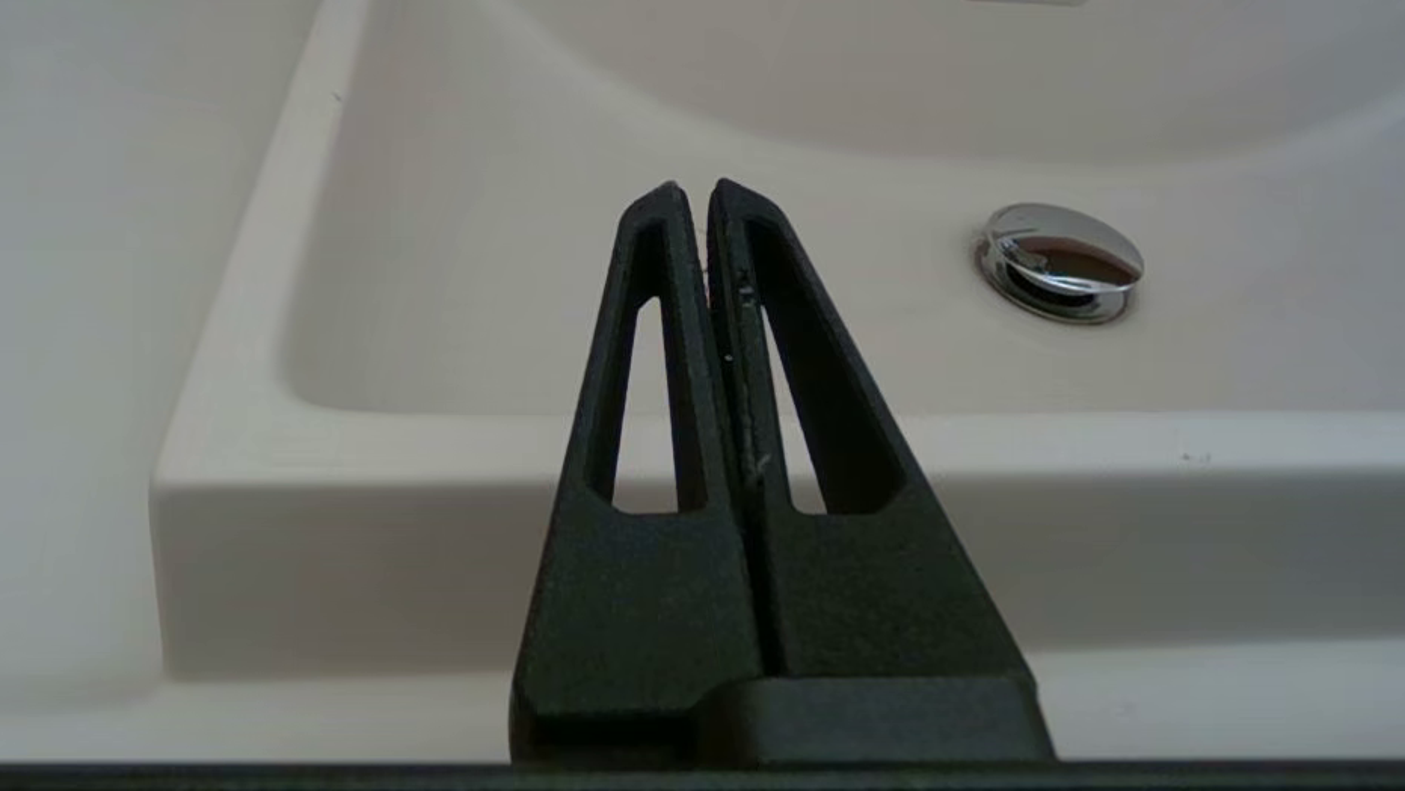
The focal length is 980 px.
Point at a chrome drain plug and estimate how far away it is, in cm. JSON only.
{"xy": [1055, 257], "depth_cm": 41.3}
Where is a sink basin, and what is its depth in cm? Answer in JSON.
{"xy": [1250, 471], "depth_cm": 18.3}
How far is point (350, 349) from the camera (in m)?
0.218
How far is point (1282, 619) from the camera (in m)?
0.212
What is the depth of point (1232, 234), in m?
0.450
